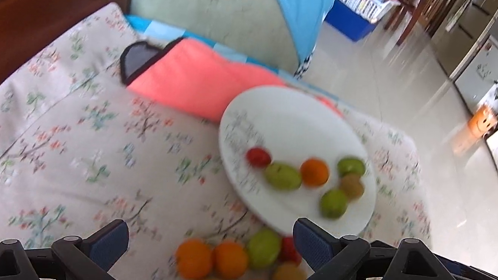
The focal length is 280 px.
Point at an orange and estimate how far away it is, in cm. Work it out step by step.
Pixel: (231, 260)
Endpoints: (213, 261), (248, 258)
Size in pixels = √((248 − 213)² + (261 − 258)²) = 35 px
Real size ≈ 2.6 cm
Depth = focal length × real size ÷ size in pixels = 280 × 2.6 ÷ 35 = 20.8 cm
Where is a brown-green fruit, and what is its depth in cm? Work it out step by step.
Pixel: (281, 176)
Endpoints: (264, 176), (301, 176)
Size in pixels = 301 − 264 = 37 px
Real size ≈ 3.5 cm
Depth = focal length × real size ÷ size in pixels = 280 × 3.5 ÷ 37 = 26.5 cm
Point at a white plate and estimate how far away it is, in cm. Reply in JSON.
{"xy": [286, 121], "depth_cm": 33.2}
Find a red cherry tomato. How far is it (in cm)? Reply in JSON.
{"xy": [258, 157], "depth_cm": 26.9}
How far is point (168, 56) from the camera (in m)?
0.308
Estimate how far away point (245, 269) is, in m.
0.205
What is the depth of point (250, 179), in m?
0.263
